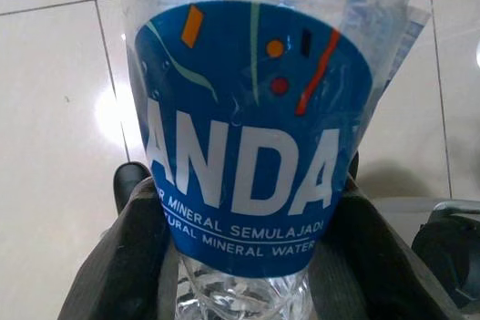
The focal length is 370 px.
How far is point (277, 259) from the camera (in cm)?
6.6
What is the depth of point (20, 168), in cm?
61.0
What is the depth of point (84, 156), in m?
0.619
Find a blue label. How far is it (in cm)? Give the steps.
Pixel: (248, 196)
Edges: (138, 108), (348, 164)
Size in the image = √((348 - 138)² + (164 - 108)²) = 217 px
Actual size ≈ 3.8 cm
Depth = focal length × actual size / size in the image = 370 × 3.8 / 217 = 6.5 cm
